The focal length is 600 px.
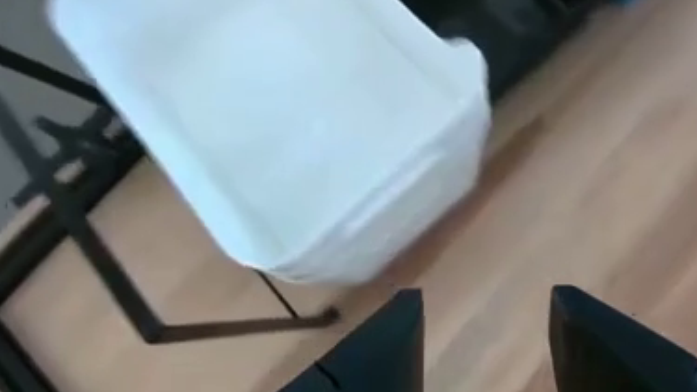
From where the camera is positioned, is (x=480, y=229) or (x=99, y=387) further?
(x=99, y=387)

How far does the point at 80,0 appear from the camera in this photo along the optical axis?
0.327 metres

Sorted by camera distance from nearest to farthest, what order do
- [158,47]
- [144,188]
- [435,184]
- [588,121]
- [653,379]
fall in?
[653,379] → [435,184] → [158,47] → [588,121] → [144,188]

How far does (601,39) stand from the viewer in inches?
16.67

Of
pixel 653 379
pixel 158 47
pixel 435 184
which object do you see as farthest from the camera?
pixel 158 47

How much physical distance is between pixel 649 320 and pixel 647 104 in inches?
5.94

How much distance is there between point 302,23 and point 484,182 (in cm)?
16.1

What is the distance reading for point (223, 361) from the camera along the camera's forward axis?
0.429 metres

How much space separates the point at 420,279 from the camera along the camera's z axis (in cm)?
40.9

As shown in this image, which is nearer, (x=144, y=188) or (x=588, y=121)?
(x=588, y=121)

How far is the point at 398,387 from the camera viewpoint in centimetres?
7.4

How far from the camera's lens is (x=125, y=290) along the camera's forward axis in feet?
0.855

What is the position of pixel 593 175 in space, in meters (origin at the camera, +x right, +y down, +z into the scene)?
(0.170, -0.014, 0.398)

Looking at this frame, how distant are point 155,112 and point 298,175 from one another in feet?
0.269

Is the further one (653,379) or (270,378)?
(270,378)

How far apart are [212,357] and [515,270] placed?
8.59 inches

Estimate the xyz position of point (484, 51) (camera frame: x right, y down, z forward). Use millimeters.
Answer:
(90, -96, 391)

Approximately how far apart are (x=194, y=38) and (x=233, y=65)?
0.031 meters

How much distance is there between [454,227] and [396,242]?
0.096 metres

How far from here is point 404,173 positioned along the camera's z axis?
0.848 feet

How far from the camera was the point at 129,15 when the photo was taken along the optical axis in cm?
34.7

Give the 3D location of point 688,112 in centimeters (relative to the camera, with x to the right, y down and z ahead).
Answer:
(23.7, -5.9, 39.3)

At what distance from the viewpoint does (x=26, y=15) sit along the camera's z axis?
1.734m
